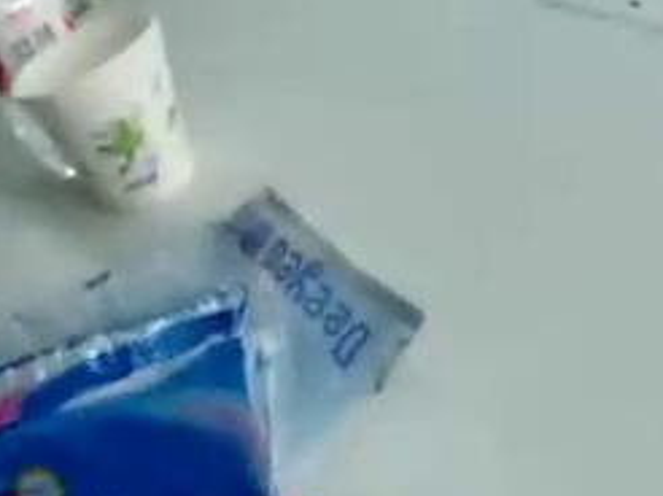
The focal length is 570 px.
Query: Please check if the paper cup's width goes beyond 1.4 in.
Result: Yep
